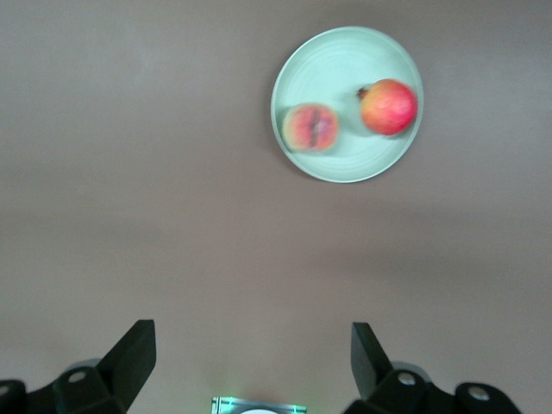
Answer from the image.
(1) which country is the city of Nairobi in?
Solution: Nairobi is in Kenya.
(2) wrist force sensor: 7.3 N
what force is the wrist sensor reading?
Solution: The wrist sensor reads 7.3 N.
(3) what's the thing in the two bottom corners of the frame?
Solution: black gripper fingers
(4) So how far away from us is the point at x=29, y=147 in this picture? (Unit: centimeters) Just the number.
Solution: 55.5
(5) Depth order question: does the green plate at x=346, y=61 come after the point at x=310, y=128 going away from the camera?
Solution: yes
(6) Measure the point at x=310, y=128 to the green plate at x=346, y=61, straight line. (Unit: centimeters) Just the number.
Solution: 15.1
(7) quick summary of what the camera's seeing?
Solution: Two reddish fruits sit on a pale mint plate on a plain grey-brown surface, with black gripper fingers at the bottom corners and part of a teal-edged object at the bottom edge.
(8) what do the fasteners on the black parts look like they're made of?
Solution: They look like metal.
